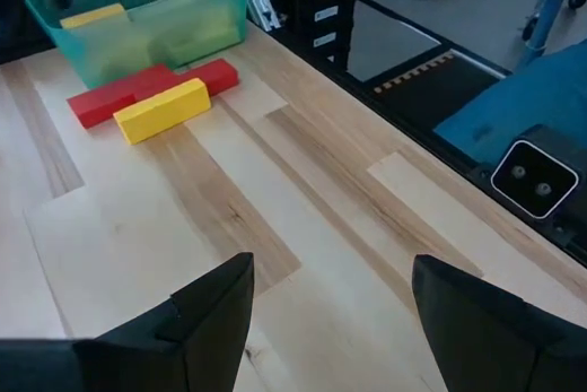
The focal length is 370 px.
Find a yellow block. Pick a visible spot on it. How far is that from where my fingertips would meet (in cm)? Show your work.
Where the fingertips would meet: at (336, 270), depth ≈ 11.0 cm
Yellow block: at (167, 109), depth ≈ 29.6 cm
Forward = object depth - fingertip depth = 29.6 - 11.0 = 18.6 cm
Right of the fingertips ≈ -12.0 cm
Down from the fingertips ≈ -9.9 cm
Distance = sqrt(forward^2 + right^2 + down^2) = sqrt(18.6^2 + (-12.0)^2 + (-9.9)^2) = 24.2 cm
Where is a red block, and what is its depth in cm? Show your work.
Position in the image: (97, 103)
Opposite edges: (75, 114), (175, 74)
Size in pixels = sqrt((175 - 75)^2 + (114 - 74)^2) = 108 px
Physical size ≈ 9.0 cm
Distance from the camera = focal length * physical size / size in pixels = 370 * 9.0 / 108 = 30.8 cm
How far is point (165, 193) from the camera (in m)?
0.265
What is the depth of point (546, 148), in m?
0.217
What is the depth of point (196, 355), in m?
0.063
